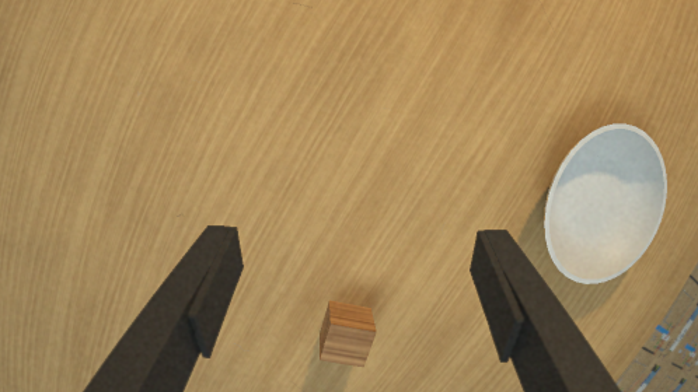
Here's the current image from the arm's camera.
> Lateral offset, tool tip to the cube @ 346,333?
0.6 cm left
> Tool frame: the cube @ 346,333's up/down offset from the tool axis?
9.5 cm down
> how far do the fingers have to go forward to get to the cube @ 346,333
5.6 cm
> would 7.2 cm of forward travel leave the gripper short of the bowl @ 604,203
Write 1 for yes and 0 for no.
1
